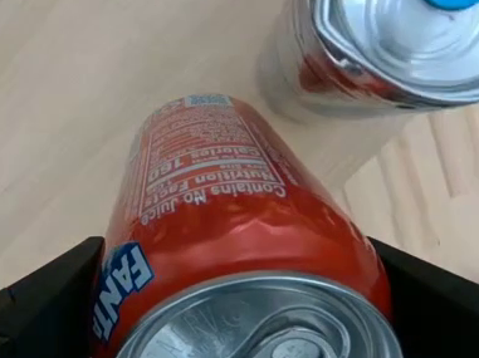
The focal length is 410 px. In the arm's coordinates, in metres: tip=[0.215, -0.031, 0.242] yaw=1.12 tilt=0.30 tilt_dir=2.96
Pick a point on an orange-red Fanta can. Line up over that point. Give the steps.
Orange-red Fanta can: pixel (225, 216)
Spot straight below the gripper: (235, 251)
Error right in the image ≈ -0.002 m
Error up in the image ≈ 0.014 m
Image right, in the arm's axes = (cos(yaw), sin(yaw)) = (cos(1.12), sin(1.12)) = (0.436, 0.900)
Image up, in the arm's axes = (-sin(yaw), cos(yaw)) = (-0.900, 0.436)
Move = error right * image right + error up * image up = -0.002 * (0.436, 0.900) + 0.014 * (-0.900, 0.436) = (-0.013, 0.004) m
Goal = tip + move = (0.215, -0.031) + (-0.013, 0.004) = (0.202, -0.027) m
Length of the move = sqrt((-0.013)^2 + 0.004^2) = 0.014 m
Lined up already (within 0.02 m)? 0.014 < 0.02, so yes
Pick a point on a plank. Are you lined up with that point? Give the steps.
Plank: pixel (49, 92)
Spot straight below the gripper: (235, 251)
Error right in the image ≈ -0.098 m
Error up in the image ≈ 0.058 m
Image right, in the arm's axes = (cos(yaw), sin(yaw)) = (cos(1.12), sin(1.12)) = (0.436, 0.900)
Image up, in the arm's axes = (-sin(yaw), cos(yaw)) = (-0.900, 0.436)
Move = error right * image right + error up * image up = -0.098 * (0.436, 0.900) + 0.058 * (-0.900, 0.436) = (-0.095, -0.063) m
Goal = tip + move = (0.215, -0.031) + (-0.095, -0.063) = (0.120, -0.094) m
Length of the move = sqrt((-0.095)^2 + (-0.063)^2) = 0.114 m
Lined up (within 0.02 m)? 0.114 >= 0.02, so no
